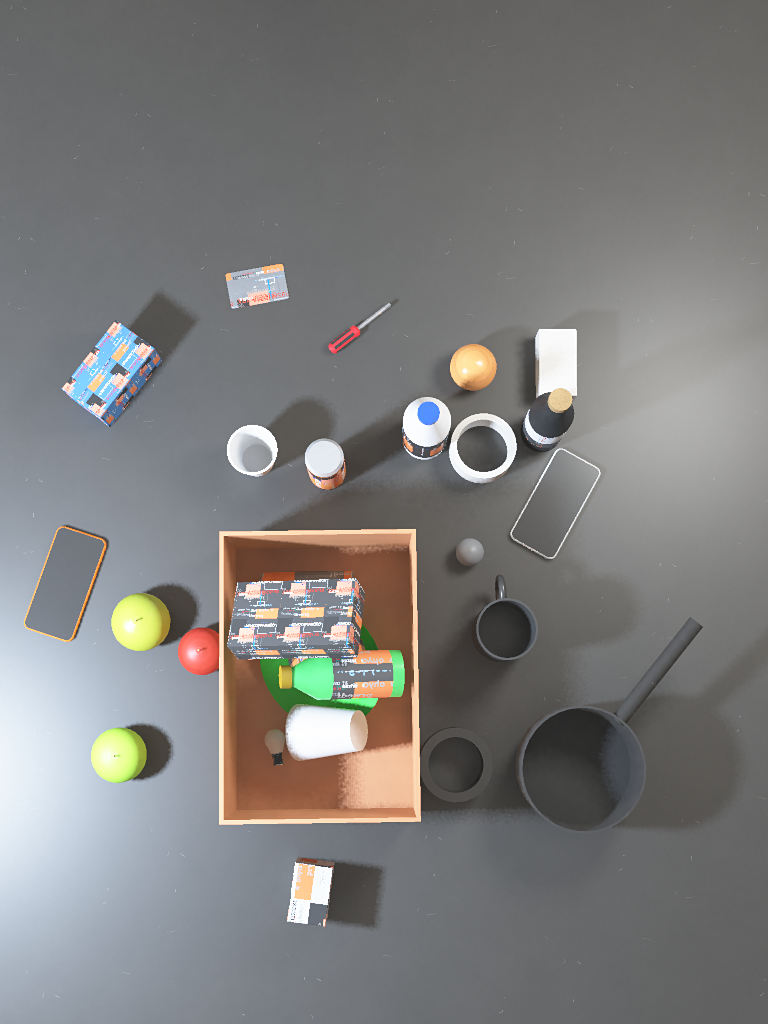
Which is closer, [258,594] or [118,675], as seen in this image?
[258,594]

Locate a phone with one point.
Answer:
(65,584)

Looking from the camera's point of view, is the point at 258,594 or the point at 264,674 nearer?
the point at 258,594

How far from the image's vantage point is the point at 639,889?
2012 mm

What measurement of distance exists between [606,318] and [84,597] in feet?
2.820

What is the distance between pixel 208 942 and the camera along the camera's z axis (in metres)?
2.002

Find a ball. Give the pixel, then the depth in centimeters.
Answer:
[469, 552], 203.3 centimeters

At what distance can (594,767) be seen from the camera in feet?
6.659

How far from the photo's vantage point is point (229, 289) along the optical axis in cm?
212.1

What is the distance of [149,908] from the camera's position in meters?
2.008

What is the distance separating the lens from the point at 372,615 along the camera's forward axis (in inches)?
81.01

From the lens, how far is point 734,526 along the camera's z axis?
6.819 feet

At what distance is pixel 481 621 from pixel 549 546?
0.145 metres

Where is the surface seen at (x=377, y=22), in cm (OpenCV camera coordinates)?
(-1.0, -74.0, 217.6)

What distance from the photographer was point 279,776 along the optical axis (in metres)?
2.028

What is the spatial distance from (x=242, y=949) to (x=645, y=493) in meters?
0.860

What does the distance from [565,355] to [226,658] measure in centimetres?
64.5

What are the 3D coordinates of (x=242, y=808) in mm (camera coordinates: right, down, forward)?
(-199, 416, 2023)
